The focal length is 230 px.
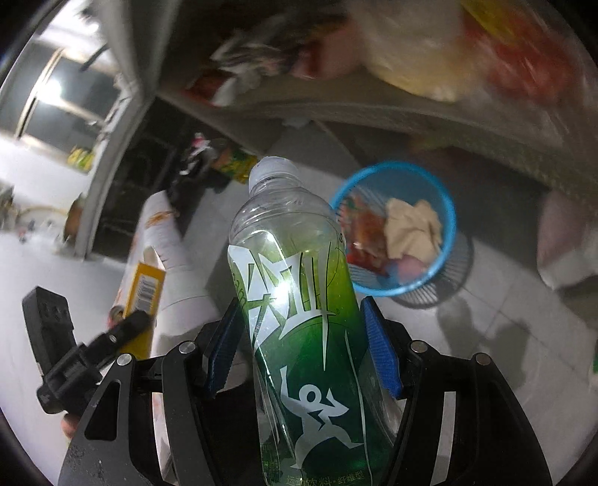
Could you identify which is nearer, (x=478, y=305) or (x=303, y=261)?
(x=303, y=261)

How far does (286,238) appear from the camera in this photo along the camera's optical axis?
0.11 meters

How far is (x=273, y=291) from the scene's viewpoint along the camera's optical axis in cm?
9.8

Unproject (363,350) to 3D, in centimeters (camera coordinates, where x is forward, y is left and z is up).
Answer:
(9.3, -2.6, -4.6)

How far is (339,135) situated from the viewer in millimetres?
553

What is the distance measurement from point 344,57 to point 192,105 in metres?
0.80

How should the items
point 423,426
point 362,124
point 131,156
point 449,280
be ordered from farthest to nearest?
point 131,156 → point 449,280 → point 362,124 → point 423,426

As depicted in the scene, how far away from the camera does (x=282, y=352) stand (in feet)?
0.28

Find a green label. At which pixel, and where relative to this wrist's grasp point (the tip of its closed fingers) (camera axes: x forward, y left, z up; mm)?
(295, 284), offset (-31, 5, 20)

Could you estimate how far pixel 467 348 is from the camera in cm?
38.8

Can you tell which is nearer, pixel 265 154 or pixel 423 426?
pixel 423 426

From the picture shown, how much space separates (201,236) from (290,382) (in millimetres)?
1403

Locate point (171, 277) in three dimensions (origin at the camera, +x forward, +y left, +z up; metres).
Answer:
(0.340, 0.226, -0.052)

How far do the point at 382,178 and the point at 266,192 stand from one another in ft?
1.21

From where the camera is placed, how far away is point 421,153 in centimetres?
57.2

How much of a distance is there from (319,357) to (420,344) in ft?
0.13

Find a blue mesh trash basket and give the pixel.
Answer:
[450, 224]

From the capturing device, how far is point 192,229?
1463 millimetres

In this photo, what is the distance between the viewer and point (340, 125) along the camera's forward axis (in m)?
0.56

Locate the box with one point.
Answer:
(146, 292)
